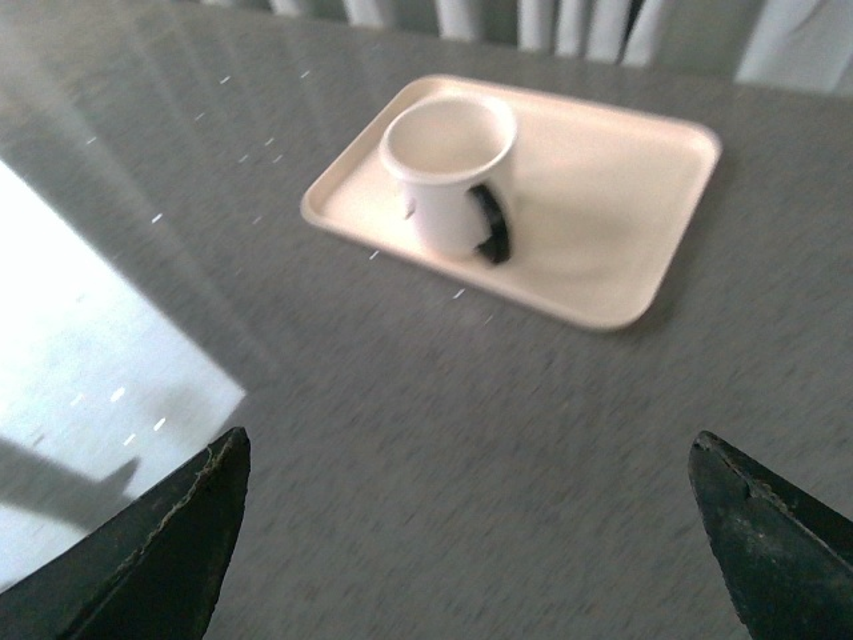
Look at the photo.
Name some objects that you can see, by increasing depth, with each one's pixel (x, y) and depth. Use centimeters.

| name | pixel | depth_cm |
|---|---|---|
| white mug | [449, 156] | 39.0 |
| beige tray | [608, 196] | 43.7 |

